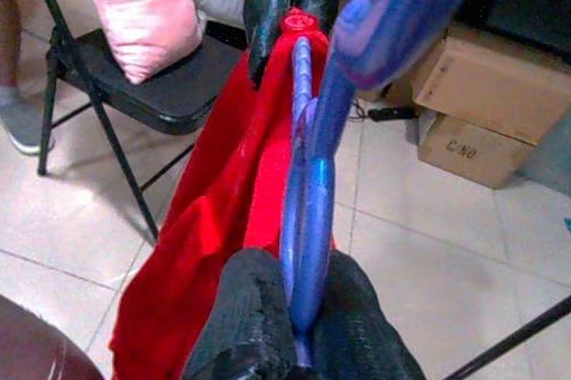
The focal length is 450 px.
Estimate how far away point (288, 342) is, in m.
0.065
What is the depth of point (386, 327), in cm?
6.8
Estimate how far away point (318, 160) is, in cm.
6.8
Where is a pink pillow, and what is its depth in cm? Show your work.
Pixel: (149, 21)
Endpoints: (105, 30), (192, 0)
Size in pixels = √((192 - 105)² + (30 - 0)²) = 92 px
Actual size ≈ 19.7 cm
Distance = focal length · actual size / size in pixels = 450 · 19.7 / 92 = 96.4 cm
